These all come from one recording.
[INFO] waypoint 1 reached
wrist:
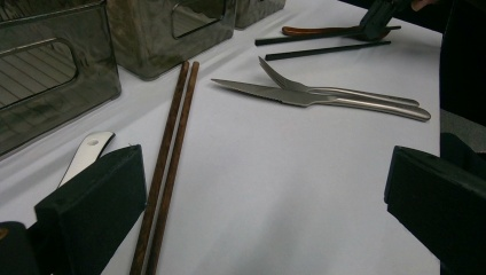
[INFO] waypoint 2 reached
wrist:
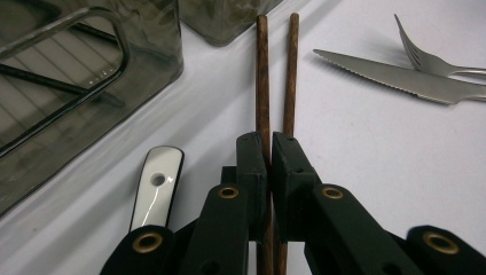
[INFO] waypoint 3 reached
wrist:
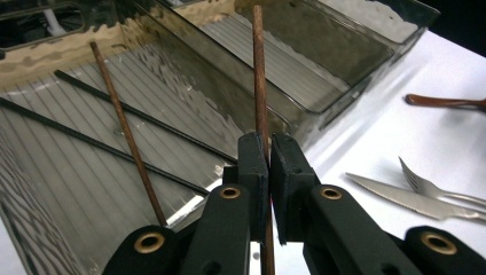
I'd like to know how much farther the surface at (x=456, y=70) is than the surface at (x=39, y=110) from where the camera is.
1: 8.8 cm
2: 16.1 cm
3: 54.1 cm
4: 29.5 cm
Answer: 2: 16.1 cm
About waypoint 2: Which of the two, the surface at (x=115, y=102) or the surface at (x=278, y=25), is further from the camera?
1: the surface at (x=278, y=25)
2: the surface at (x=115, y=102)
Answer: 1: the surface at (x=278, y=25)
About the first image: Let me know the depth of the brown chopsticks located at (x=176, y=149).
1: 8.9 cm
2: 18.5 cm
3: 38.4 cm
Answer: 2: 18.5 cm
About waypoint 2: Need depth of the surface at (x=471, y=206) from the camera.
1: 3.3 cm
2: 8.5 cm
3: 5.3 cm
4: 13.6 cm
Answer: 4: 13.6 cm
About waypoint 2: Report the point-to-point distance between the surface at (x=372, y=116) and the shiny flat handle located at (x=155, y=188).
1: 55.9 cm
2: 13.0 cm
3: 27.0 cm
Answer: 2: 13.0 cm
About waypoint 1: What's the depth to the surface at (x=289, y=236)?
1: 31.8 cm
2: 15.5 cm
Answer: 2: 15.5 cm
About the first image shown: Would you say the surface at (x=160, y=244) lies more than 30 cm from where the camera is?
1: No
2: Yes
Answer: 1: No
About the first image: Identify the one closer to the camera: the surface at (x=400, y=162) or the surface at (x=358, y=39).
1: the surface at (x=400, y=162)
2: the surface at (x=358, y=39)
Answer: 1: the surface at (x=400, y=162)
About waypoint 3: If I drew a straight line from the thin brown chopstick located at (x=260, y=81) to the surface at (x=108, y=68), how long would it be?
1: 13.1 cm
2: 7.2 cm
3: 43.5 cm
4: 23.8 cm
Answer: 4: 23.8 cm
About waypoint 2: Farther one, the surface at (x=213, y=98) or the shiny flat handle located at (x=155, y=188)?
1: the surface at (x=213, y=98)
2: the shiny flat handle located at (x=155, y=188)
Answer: 1: the surface at (x=213, y=98)
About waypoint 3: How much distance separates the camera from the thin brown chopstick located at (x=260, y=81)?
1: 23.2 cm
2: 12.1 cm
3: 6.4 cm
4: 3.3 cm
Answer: 2: 12.1 cm
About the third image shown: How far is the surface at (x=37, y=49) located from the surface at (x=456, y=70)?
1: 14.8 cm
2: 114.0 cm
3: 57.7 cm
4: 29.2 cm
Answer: 3: 57.7 cm
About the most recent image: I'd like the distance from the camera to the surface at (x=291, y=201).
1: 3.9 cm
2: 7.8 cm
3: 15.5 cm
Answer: 2: 7.8 cm
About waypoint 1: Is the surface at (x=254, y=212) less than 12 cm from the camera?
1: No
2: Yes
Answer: 1: No
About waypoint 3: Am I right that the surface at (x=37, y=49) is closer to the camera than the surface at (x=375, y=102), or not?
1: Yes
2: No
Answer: 1: Yes
